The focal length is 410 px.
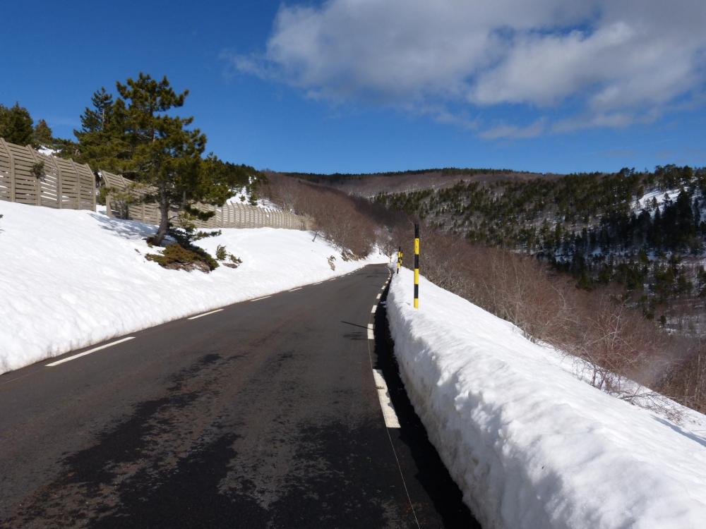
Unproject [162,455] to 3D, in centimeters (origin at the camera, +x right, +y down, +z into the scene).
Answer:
(-155, 155, 331)

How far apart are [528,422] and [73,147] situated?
50.6 metres

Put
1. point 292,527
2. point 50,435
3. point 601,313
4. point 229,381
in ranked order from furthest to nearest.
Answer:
point 601,313 → point 229,381 → point 50,435 → point 292,527

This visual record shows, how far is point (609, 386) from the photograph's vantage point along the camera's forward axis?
24.7ft

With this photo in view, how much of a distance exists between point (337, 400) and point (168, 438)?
1850mm

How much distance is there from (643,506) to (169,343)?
7505mm

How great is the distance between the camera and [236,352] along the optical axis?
276 inches

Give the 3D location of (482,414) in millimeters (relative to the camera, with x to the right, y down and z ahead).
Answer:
(985, 1140, 3104)

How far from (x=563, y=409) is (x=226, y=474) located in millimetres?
2475

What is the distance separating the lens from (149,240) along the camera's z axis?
58.6ft

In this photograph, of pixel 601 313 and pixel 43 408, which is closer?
pixel 43 408

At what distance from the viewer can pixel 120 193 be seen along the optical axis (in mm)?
17203

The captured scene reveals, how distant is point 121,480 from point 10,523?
0.61 meters

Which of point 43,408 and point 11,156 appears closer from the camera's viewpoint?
point 43,408

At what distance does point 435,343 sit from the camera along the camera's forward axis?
5.32 meters

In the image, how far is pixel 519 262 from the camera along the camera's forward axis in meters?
46.5

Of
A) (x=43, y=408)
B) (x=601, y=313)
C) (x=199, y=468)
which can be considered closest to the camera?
(x=199, y=468)

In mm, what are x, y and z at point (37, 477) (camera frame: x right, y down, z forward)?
(-2315, 1563, 2998)

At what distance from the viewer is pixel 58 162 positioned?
17.4m

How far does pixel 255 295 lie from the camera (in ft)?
57.4

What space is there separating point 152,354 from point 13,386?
1894 millimetres

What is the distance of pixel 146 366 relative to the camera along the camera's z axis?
600cm

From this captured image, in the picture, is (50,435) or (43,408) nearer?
(50,435)
